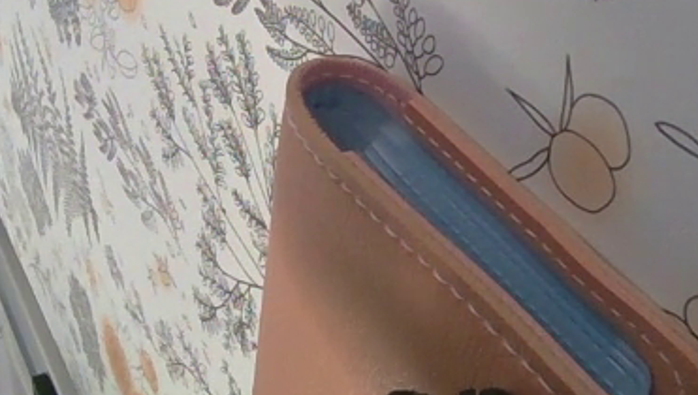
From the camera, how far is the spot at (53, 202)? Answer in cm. 41.6
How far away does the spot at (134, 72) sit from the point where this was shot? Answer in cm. 24.3
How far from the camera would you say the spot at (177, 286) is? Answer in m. 0.260
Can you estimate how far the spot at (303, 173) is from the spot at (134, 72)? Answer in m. 0.144
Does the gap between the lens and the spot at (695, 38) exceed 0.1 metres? nope
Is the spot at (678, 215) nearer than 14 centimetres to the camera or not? yep
